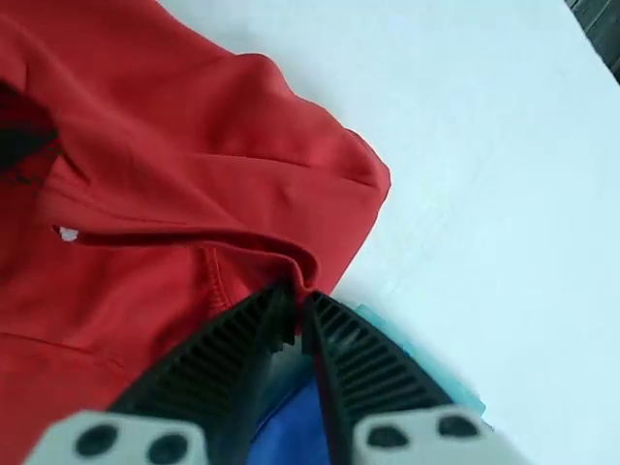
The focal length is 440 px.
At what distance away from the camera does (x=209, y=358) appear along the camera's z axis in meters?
0.097

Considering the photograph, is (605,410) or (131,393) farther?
(605,410)

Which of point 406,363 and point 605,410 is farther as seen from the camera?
point 605,410

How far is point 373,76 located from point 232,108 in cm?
11.2

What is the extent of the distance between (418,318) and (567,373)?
0.465 ft

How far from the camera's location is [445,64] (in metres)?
0.279

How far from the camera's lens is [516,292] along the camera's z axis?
31.3 centimetres

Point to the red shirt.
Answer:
(175, 174)

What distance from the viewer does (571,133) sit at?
0.316 meters

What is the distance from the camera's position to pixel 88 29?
0.176 meters

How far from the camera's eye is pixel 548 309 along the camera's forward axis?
12.77 inches

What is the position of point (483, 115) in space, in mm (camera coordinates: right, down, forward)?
(110, -78, 292)

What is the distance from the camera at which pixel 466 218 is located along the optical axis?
29.4cm

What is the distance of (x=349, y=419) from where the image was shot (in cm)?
8.1

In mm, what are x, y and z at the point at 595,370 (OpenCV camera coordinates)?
(217, 108, 344)

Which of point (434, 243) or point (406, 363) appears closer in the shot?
point (406, 363)

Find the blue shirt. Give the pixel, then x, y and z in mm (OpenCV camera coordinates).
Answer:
(282,437), at (-19, 105, 224)

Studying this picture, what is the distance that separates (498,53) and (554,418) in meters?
0.272

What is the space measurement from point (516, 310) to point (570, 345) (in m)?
0.061
